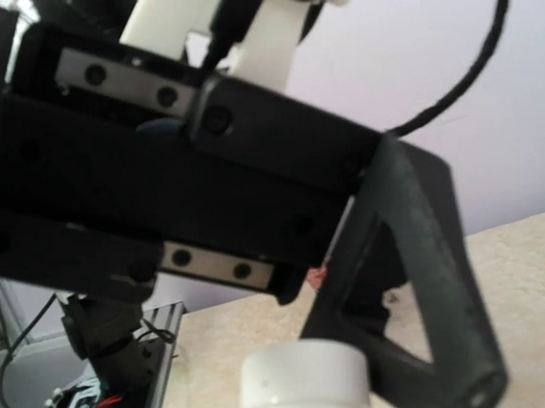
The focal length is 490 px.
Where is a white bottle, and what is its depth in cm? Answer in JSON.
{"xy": [303, 405], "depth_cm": 8.6}
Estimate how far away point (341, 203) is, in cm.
14.5
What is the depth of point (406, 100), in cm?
72.5
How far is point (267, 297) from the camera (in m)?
0.721
